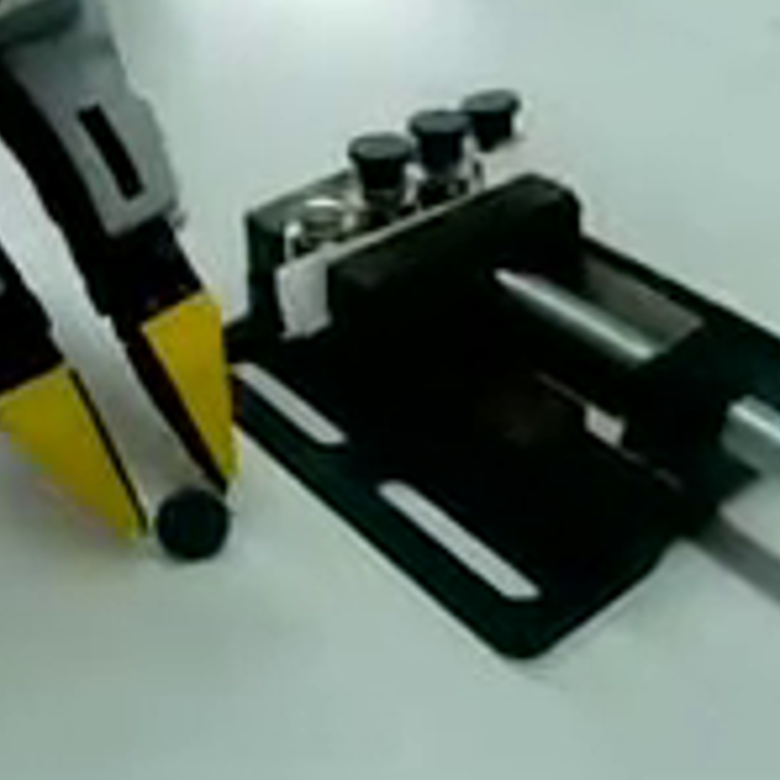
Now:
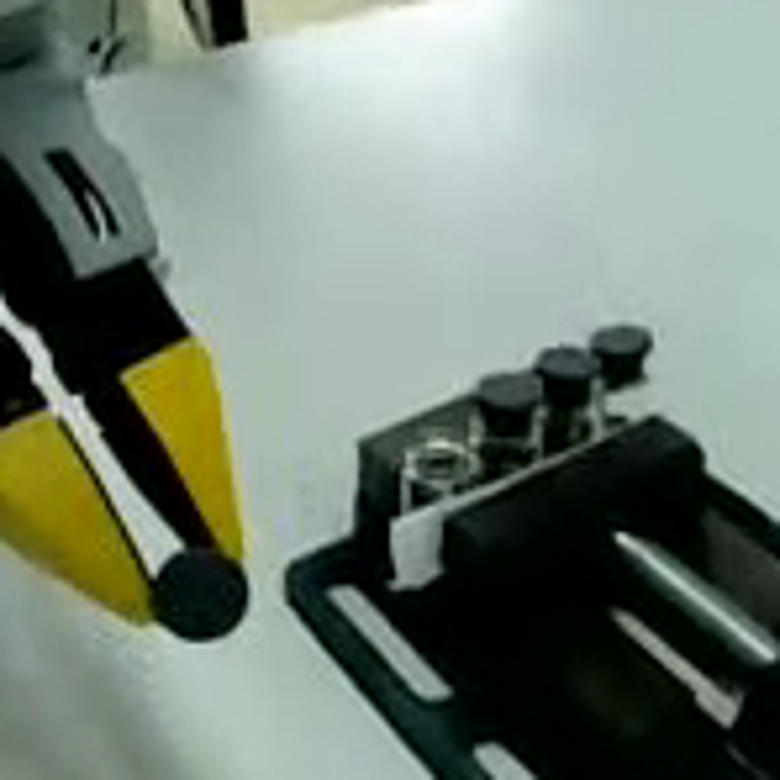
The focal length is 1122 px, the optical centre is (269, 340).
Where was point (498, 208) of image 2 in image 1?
[385, 47]
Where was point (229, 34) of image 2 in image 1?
out of view
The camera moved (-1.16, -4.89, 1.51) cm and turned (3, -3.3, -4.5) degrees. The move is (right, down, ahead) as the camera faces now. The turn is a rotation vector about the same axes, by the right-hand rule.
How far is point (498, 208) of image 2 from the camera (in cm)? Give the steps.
Match in image 1: (385, 47)
Lens distortion: too large to triangulate
Estimated depth ~ 54.8 cm
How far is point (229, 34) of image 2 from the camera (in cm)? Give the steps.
Match in image 1: out of view, so can't triangulate
Estimated depth ~ 101.2 cm
